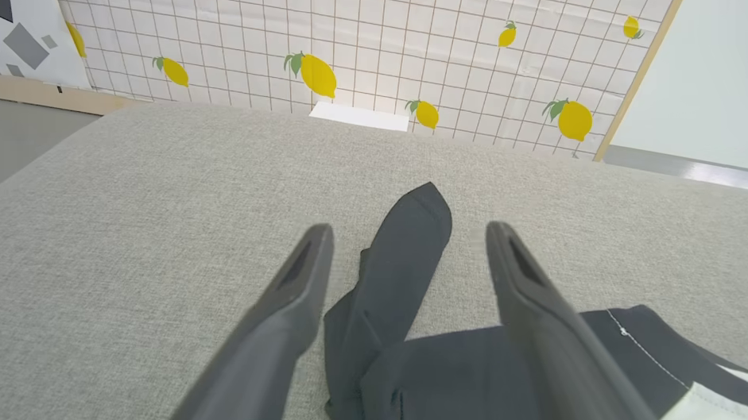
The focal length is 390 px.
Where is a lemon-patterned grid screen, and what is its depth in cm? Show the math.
Location: (364, 16)
Edges: (86, 47), (656, 47)
Span in pixels = 656 - 86 = 570 px
Actual span ~ 118.7 cm
Depth = focal length * actual span / span in pixels = 390 * 118.7 / 570 = 81.2 cm
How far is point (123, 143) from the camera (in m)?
0.33
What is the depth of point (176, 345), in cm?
19.4
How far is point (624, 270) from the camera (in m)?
0.27
